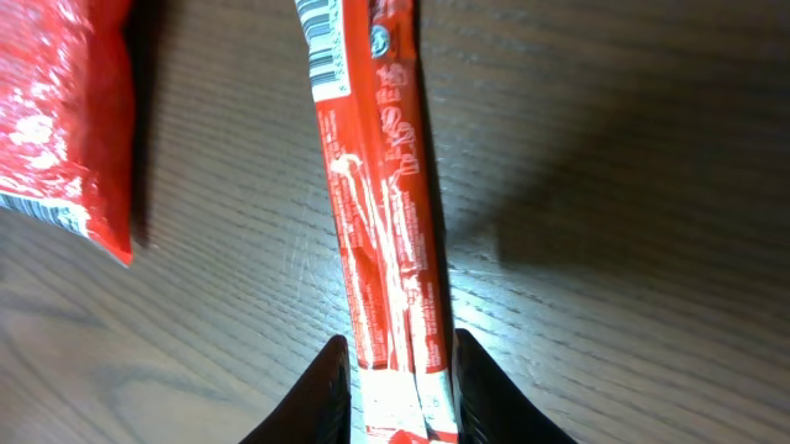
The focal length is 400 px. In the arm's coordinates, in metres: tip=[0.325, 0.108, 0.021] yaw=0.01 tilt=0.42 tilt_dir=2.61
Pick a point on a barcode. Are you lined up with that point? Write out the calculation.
Barcode: at (325, 41)
Going straight down, the gripper lands at: (413, 333)
Error right in the image ≈ -0.024 m
Error up in the image ≈ 0.077 m
Image right, in the arm's axes = (cos(yaw), sin(yaw)) = (cos(0.01), sin(0.01)) = (1.000, 0.010)
Image up, in the arm's axes = (-sin(yaw), cos(yaw)) = (-0.010, 1.000)
Move = error right × image right + error up × image up = -0.024 × (1.000, 0.010) + 0.077 × (-0.010, 1.000) = (-0.025, 0.077) m
New position = tip + move = (0.325, 0.108) + (-0.025, 0.077) = (0.300, 0.185) m
Length of the move = √((-0.025)² + 0.077²) = 0.081 m
Lined up (within 0.02 m)? 0.081 ≥ 0.02, so no
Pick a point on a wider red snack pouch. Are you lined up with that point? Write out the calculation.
Wider red snack pouch: at (67, 98)
Going straight down, the gripper lands at: (413, 333)
Error right in the image ≈ -0.106 m
Error up in the image ≈ 0.064 m
Image right, in the arm's axes = (cos(yaw), sin(yaw)) = (cos(0.01), sin(0.01)) = (1.000, 0.010)
Image up, in the arm's axes = (-sin(yaw), cos(yaw)) = (-0.010, 1.000)
Move = error right × image right + error up × image up = -0.106 × (1.000, 0.010) + 0.064 × (-0.010, 1.000) = (-0.107, 0.063) m
New position = tip + move = (0.325, 0.108) + (-0.107, 0.063) = (0.218, 0.171) m
Length of the move = √((-0.107)² + 0.063²) = 0.124 m
Lined up (within 0.02 m)? 0.124 ≥ 0.02, so no
